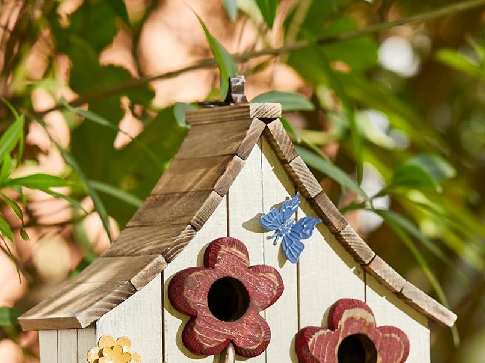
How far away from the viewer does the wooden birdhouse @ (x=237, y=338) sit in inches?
About 44.1 in.
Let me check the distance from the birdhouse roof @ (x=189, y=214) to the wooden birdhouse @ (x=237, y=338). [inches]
About 3.3 in.
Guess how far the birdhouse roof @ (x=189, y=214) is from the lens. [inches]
About 44.4 in.
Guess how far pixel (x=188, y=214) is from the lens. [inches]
About 44.4 in.
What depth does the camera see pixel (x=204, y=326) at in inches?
About 43.8 in.
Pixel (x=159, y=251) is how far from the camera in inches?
About 43.7 in.
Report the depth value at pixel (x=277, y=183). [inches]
About 45.9 in.
